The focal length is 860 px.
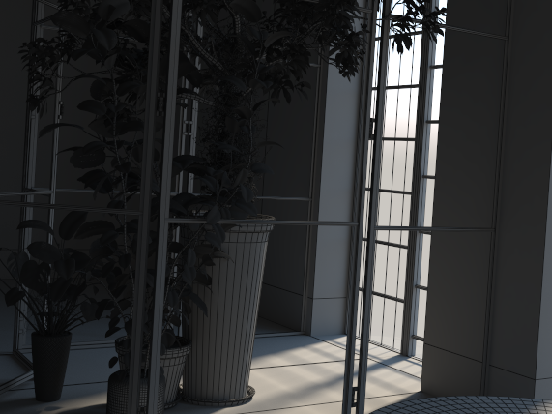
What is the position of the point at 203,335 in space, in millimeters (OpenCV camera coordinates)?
(-413, 738, 5031)

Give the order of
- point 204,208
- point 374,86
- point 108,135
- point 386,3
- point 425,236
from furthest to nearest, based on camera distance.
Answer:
point 204,208 > point 374,86 > point 425,236 > point 108,135 > point 386,3

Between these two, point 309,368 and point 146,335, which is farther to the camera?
point 309,368

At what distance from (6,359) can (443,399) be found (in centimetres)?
324

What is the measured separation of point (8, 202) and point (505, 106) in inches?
109

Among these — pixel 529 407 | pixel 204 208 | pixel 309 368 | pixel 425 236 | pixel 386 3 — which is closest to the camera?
pixel 529 407

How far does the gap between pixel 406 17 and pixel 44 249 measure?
217cm

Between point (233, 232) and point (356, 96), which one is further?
point (356, 96)

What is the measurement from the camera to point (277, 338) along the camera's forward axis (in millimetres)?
7041

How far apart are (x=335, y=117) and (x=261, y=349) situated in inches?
79.0

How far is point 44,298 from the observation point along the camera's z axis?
500cm

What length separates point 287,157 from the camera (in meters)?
7.61

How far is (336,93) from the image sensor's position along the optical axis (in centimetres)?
713

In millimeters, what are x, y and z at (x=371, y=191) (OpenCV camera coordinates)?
(509, -85, 4530)

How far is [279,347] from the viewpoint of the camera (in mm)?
6682

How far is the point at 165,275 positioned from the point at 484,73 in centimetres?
229

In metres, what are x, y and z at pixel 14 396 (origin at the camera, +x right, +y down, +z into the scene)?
(-1.48, 1.08, 5.09)

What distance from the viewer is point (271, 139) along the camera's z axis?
788 centimetres

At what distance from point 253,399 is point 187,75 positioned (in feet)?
6.49

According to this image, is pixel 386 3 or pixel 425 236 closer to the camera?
pixel 386 3

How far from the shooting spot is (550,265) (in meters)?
4.70

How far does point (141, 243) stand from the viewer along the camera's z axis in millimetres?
3959

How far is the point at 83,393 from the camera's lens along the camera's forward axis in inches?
205
